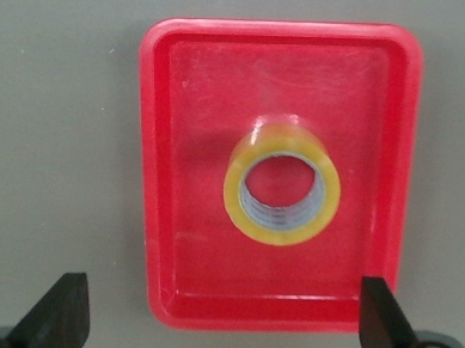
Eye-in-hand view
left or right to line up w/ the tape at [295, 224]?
Right.
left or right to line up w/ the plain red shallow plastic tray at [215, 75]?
Left.
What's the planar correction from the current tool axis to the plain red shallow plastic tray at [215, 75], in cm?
Left by 3.1 centimeters / up by 6.8 centimeters.
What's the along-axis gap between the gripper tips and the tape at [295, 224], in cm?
29.0 centimeters.
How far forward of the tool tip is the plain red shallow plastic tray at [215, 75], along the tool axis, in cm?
31.0 centimeters.
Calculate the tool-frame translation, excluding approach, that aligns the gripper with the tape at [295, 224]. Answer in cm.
Right by 4.9 centimeters / down by 7.9 centimeters.
